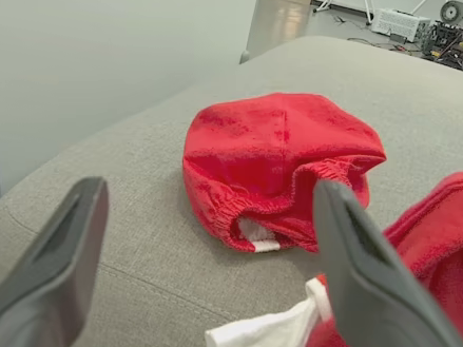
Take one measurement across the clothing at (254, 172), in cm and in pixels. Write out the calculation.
Physical size: about 13.6 cm
Edges: (184, 174), (367, 170)
Size in pixels = sqrt((367 - 184)^2 + (174 - 170)^2) = 183 px
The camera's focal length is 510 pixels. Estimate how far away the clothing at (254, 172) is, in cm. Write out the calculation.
Distance from the camera = focal length * physical size / size in pixels = 510 * 13.6 / 183 = 37.9 cm
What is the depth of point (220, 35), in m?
1.34
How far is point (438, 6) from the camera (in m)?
3.74
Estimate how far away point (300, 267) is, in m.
0.38
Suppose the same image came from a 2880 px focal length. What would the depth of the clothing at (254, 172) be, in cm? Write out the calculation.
Distance from the camera = focal length * physical size / size in pixels = 2880 * 13.6 / 183 = 214.0 cm
